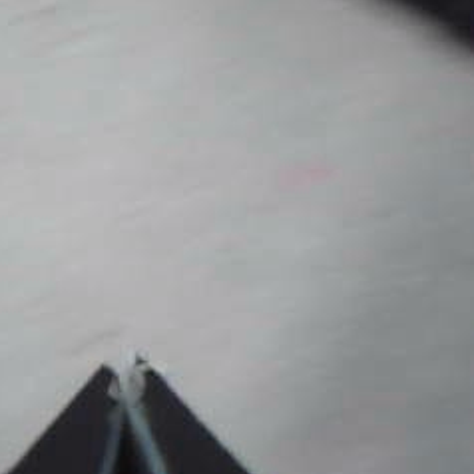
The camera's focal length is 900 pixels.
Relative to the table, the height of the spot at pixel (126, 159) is 0.0 cm.
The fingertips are 26.1 cm off the table.
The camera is 39.4 cm above the table.
